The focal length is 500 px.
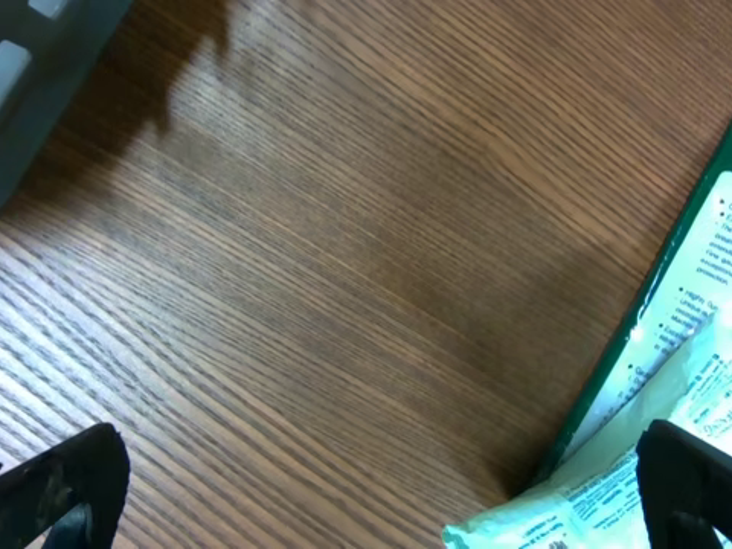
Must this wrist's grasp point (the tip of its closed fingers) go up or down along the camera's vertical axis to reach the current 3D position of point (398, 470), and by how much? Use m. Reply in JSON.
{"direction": "down", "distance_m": 0.042}

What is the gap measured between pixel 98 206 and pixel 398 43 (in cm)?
12.4

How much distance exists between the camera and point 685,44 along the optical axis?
0.176 m

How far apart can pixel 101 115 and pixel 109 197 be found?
0.029 m

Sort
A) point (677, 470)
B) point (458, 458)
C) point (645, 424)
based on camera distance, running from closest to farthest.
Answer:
point (677, 470) → point (645, 424) → point (458, 458)

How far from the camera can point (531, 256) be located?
184 mm

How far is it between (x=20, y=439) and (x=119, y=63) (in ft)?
0.479

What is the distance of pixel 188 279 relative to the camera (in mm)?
186

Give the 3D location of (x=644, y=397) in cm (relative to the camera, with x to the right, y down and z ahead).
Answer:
(10.1, 4.4, 17.4)

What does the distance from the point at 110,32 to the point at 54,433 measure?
15.0cm

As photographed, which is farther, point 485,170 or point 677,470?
point 485,170

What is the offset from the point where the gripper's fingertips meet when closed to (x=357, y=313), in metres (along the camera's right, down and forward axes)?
(-0.006, -0.019, 0.091)

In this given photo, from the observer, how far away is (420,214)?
18.3 cm

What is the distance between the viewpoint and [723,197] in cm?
17.4

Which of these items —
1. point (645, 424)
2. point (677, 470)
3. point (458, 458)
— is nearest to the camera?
point (677, 470)

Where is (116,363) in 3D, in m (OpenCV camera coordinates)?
(-0.094, 0.034, 0.189)

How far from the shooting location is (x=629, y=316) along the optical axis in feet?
0.598

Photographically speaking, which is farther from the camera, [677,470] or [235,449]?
[235,449]

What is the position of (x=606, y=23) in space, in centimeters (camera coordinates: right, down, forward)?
(8.8, -9.2, 17.6)

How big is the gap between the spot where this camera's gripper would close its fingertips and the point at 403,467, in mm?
106

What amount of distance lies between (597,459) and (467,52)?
0.152 meters

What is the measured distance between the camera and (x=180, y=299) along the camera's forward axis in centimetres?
18.7

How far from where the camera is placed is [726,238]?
0.566 ft

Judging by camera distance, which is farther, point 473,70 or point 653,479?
point 473,70

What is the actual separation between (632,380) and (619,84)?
0.110 m

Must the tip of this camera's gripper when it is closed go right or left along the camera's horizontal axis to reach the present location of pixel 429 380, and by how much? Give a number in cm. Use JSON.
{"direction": "right", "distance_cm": 2.1}

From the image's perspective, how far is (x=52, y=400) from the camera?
0.626 ft
